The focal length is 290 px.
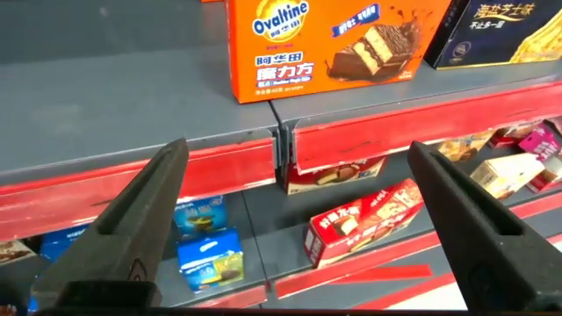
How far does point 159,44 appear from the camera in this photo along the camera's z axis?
300mm

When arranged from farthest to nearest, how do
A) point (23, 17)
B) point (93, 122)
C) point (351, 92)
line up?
point (23, 17)
point (351, 92)
point (93, 122)

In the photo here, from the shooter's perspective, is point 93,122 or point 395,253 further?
point 395,253

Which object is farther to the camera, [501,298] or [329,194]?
[329,194]

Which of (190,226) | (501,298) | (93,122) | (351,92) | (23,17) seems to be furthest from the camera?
(190,226)

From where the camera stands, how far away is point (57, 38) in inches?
11.87

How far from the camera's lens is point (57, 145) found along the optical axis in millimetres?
207

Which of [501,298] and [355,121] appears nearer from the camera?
[501,298]

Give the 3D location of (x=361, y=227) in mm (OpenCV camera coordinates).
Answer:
(145, 126, 512)

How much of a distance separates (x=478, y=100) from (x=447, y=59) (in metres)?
0.05

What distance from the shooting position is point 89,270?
66mm

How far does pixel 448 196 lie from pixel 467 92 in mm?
235

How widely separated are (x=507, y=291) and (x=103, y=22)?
40.8 centimetres

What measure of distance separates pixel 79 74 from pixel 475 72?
391mm

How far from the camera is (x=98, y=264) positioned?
6.7cm

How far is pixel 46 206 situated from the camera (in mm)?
201

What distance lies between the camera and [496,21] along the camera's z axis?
0.879 feet

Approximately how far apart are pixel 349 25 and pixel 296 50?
4.6cm

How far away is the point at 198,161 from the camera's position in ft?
0.72

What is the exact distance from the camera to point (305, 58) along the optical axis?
9.13 inches

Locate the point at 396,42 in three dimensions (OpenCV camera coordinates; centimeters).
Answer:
(10.0, -9.9, 24.6)

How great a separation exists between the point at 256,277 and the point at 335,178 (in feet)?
0.90

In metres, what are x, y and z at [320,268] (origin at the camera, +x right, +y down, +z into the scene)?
(0.078, 0.216, 0.558)
